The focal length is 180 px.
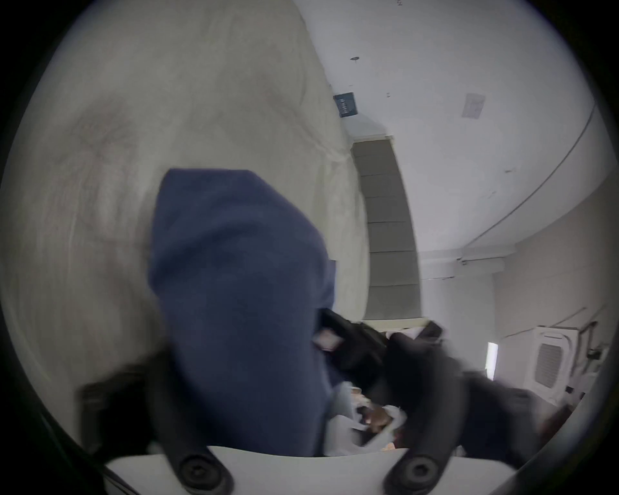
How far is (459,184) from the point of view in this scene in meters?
1.459

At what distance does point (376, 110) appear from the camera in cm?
89.0

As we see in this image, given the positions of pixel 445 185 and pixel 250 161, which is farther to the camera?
pixel 445 185

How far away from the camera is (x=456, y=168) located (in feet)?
4.115

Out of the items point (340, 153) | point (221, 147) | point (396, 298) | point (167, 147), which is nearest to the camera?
point (167, 147)

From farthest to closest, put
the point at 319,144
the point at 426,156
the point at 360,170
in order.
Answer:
the point at 426,156, the point at 360,170, the point at 319,144

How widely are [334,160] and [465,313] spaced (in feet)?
14.818

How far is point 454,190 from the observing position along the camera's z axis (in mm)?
1574

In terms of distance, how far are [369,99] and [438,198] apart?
1556mm

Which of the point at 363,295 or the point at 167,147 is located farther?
the point at 363,295

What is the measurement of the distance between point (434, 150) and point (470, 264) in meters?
3.592

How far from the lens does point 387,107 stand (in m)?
0.855

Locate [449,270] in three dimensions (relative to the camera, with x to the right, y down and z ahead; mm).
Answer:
(3143, 487, 3331)

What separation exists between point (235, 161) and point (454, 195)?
242.0 cm

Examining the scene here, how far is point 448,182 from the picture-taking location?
58.01 inches

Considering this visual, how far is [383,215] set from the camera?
35.00 inches

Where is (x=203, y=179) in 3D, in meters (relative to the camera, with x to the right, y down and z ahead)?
(-0.050, -0.032, 0.073)

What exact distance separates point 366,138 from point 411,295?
3.385ft

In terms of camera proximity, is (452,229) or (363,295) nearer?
(363,295)

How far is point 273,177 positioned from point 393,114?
123.5 cm

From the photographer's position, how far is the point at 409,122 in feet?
3.053

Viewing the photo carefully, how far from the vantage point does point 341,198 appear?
46.6 cm

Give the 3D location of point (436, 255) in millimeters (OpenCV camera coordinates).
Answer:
(2859, 162, 3508)
